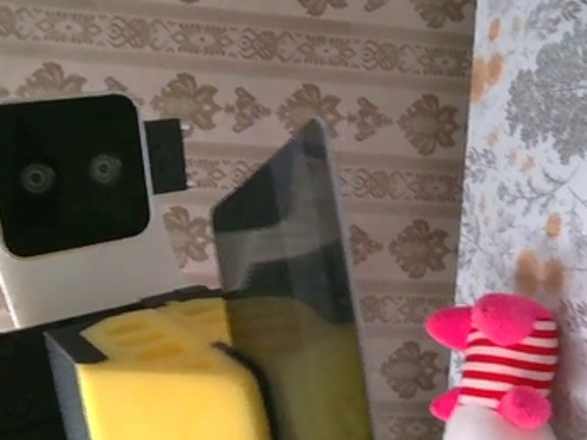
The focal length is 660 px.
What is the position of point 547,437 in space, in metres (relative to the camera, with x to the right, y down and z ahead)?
(0.176, 0.150, 0.453)

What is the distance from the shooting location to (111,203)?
185 millimetres

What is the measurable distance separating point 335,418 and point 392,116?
680mm

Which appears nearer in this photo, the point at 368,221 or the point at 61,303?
the point at 61,303

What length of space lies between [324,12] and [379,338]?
1.209 feet

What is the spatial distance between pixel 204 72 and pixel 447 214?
314 millimetres

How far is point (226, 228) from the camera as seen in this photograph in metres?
0.115

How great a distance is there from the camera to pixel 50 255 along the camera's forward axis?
0.588 ft

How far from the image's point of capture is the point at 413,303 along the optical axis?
76.1cm

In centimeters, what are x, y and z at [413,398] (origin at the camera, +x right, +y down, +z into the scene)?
(14.0, 20.7, 76.9)

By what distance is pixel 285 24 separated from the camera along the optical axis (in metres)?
0.716

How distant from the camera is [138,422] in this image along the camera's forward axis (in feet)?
0.385

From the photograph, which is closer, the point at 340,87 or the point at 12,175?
the point at 12,175

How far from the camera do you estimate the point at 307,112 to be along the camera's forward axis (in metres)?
0.727

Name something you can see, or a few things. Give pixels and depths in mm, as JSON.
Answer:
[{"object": "dark card", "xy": [299, 306], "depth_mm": 89}]

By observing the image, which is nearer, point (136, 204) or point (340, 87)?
point (136, 204)

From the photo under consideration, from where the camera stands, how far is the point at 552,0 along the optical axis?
52.8 centimetres

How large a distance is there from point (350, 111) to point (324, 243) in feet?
2.194
